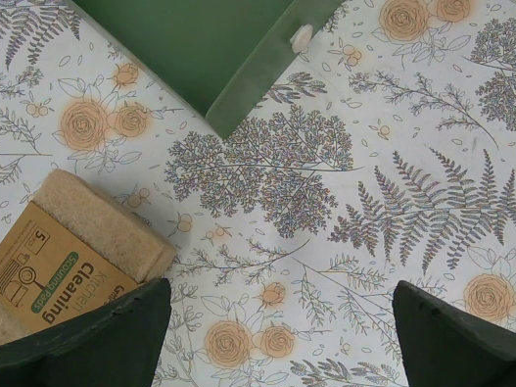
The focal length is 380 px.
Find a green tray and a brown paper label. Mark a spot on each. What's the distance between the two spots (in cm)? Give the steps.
Green tray: at (220, 53), depth ≈ 31.4 cm
Brown paper label: at (42, 273), depth ≈ 26.6 cm
Gap across the image ≈ 21.3 cm
Depth gap = 31.4 − 26.6 = 4.8 cm
Distance = √(gap across the image² + depth gap²) = √(21.3² + 4.8²) = 21.8 cm
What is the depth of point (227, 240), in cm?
31.4
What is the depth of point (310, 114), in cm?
31.1
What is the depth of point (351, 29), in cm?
31.0
